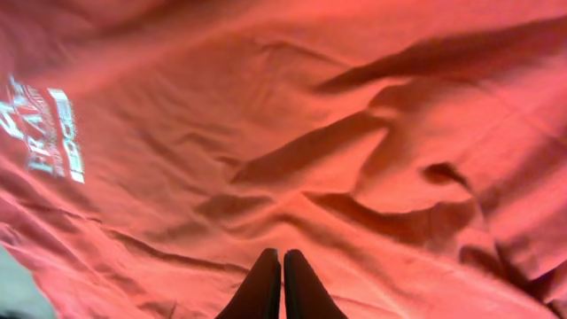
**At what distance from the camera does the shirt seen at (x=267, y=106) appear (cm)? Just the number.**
21.4

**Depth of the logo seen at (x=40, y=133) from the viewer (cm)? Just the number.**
28.5

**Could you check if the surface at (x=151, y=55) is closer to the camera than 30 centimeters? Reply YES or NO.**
YES

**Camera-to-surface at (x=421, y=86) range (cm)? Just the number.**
18.2

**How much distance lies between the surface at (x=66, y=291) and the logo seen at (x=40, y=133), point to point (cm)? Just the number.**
24.1

